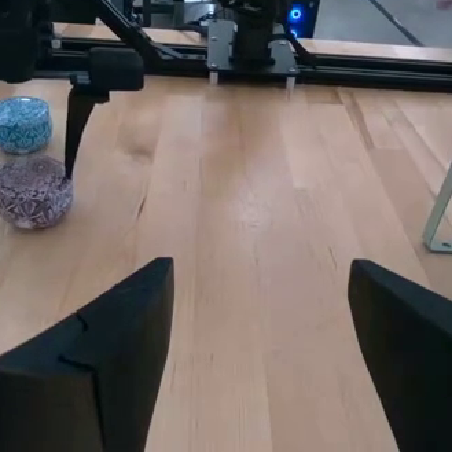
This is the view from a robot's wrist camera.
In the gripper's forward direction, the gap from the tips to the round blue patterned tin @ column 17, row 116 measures 34.5 cm.
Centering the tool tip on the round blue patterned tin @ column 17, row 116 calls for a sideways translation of 21.7 cm left.
